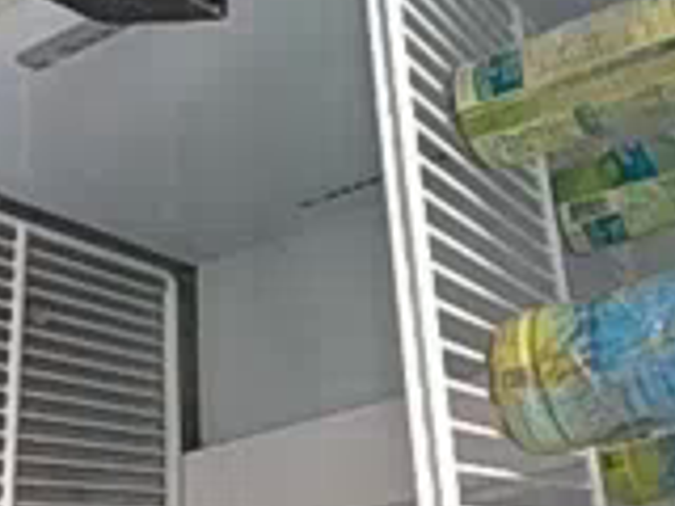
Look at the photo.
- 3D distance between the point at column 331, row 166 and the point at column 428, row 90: 34.4 centimetres
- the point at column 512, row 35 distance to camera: 58.2 centimetres
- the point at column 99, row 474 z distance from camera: 82.1 centimetres
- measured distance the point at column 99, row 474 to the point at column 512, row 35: 50.4 centimetres
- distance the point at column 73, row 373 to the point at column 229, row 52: 33.5 centimetres
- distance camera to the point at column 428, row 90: 45.0 centimetres
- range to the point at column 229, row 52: 63.9 centimetres
